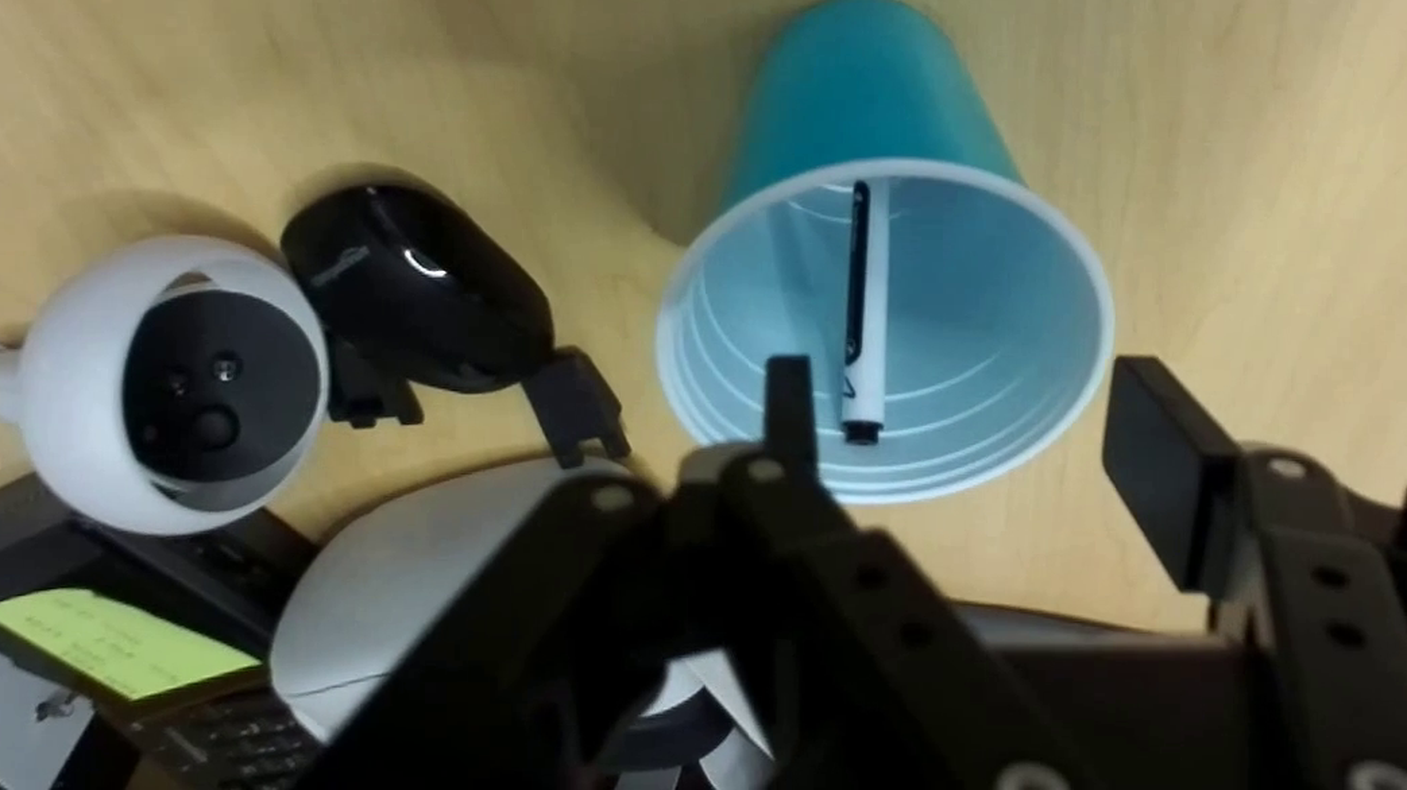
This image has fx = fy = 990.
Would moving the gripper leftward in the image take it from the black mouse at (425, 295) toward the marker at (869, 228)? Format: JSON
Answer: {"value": "no"}
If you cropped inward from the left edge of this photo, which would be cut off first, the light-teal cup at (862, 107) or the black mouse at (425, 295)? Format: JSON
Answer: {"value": "the black mouse"}
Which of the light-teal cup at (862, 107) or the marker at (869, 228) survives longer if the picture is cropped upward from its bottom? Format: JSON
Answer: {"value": "the light-teal cup"}
